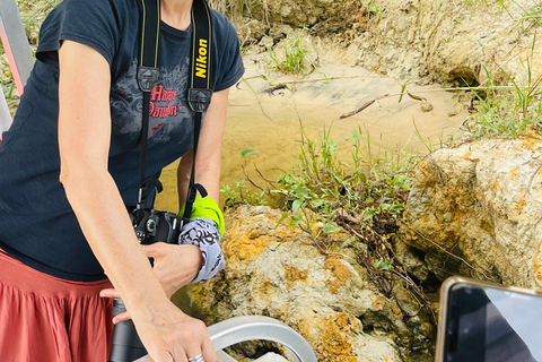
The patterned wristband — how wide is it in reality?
0.2 feet
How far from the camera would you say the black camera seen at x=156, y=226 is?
4.3 feet
